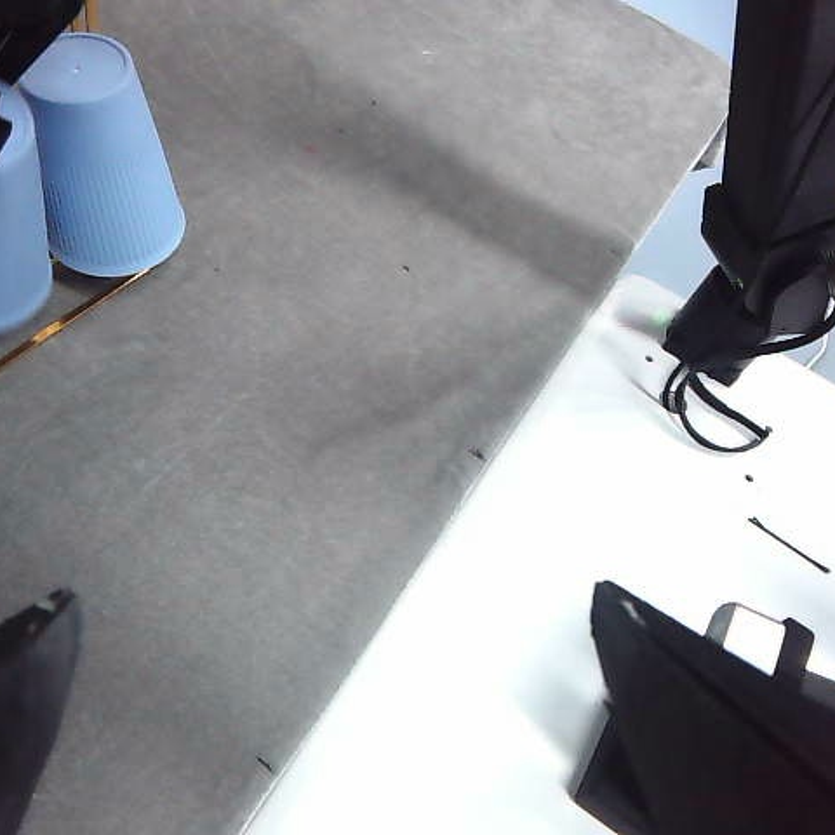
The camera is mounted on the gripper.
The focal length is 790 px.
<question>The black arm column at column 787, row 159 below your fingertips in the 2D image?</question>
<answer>no</answer>
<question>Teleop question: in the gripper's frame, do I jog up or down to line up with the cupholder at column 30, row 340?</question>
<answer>down</answer>
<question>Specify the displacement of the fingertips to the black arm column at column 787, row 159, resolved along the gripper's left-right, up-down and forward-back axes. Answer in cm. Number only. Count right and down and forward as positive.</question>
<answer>(+24.5, -5.2, +35.3)</answer>
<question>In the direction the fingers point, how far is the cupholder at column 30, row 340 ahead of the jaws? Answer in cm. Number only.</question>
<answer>35.6</answer>
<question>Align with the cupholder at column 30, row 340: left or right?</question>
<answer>left</answer>
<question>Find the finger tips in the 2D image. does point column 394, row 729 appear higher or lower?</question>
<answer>lower</answer>
